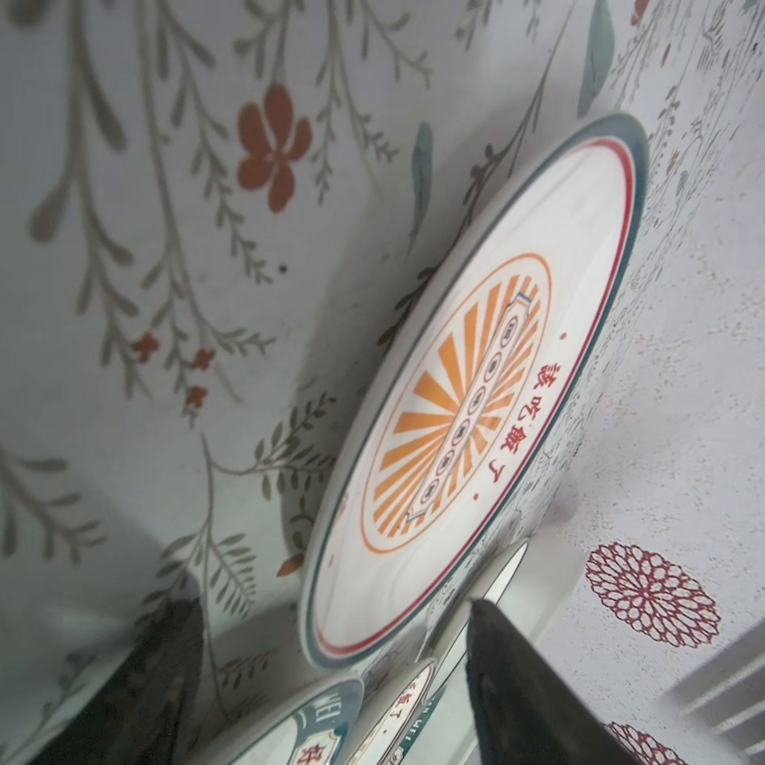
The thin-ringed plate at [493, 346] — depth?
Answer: 13.5 cm
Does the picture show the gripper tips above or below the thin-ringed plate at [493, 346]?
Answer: below
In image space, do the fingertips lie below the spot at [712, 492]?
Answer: yes
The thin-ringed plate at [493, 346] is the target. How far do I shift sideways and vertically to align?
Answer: right 4.9 cm, then up 3.6 cm
